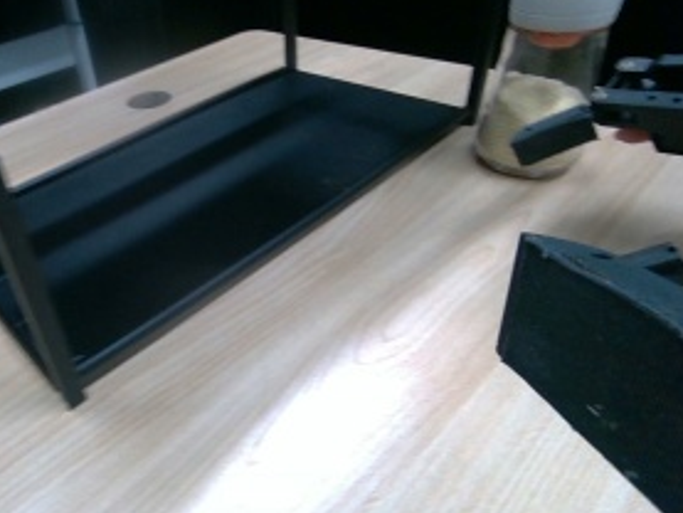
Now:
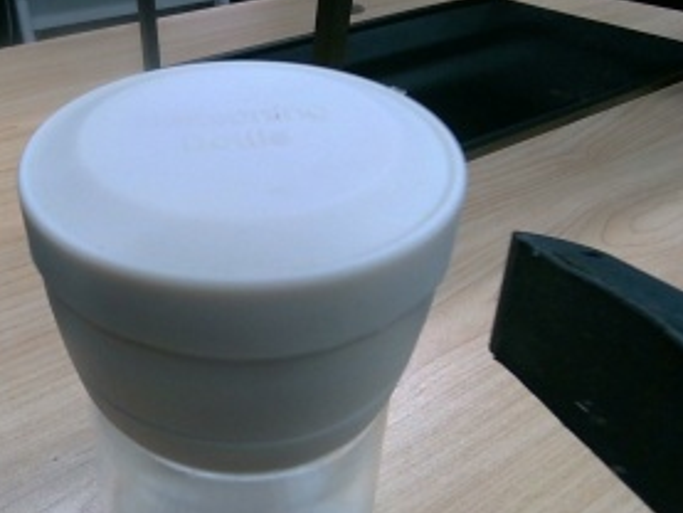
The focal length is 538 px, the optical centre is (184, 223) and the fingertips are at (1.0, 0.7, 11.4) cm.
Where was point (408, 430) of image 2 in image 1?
out of view
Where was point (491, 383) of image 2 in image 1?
out of view
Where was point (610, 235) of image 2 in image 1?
[363, 349]
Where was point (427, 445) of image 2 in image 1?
out of view
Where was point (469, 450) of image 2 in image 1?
out of view
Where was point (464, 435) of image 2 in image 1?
out of view
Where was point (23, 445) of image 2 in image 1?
out of view
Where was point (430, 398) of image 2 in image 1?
out of view
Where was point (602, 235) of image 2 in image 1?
[356, 350]
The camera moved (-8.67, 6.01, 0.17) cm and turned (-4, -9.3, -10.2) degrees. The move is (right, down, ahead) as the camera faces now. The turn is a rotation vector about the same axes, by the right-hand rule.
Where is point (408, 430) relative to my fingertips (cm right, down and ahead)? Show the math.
Same point in image 1: out of view, so can't triangulate
Depth by eye ≈ 19.1 cm
Right of the camera = (x - centre x) × depth / focal length = (408 - 184) × 19.1 / 538 = 8.0 cm
Down from the camera = (y - centre y) × depth / focal length = (430 - 223) × 19.1 / 538 = 7.3 cm
Offset = (right, down, depth) - fingertips = (8.0, 7.3, 19.1) - (1.0, 0.7, 11.4) = (7.0, 6.6, 7.7) cm
Between the fingers? no
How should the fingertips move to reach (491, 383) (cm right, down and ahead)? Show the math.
Same point in image 1: out of view, so can't triangulate
Depth by eye ≈ 20.4 cm
Right of the camera ≈ 11.8 cm
Down from the camera ≈ 6.2 cm
Offset = (right, down, depth) - fingertips = (11.8, 6.2, 20.4) - (1.0, 0.7, 11.4) = (10.8, 5.5, 9.0) cm
Between the fingers? no
